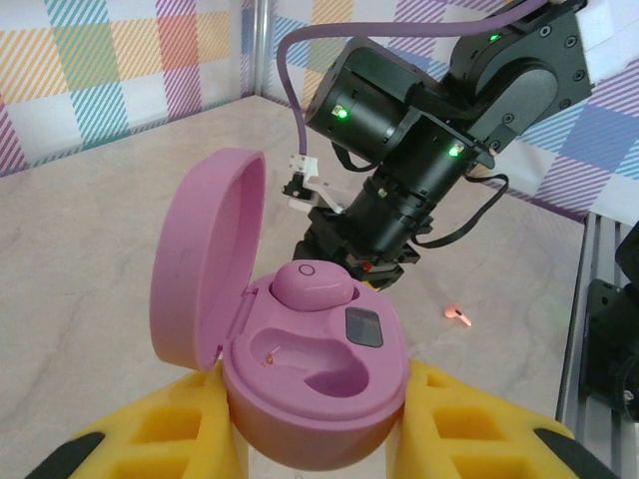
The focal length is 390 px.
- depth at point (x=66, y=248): 17.4 inches
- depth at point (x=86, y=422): 11.8 inches
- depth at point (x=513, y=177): 28.4 inches
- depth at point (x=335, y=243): 11.9 inches
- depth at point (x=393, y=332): 3.5 inches
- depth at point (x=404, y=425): 2.6 inches
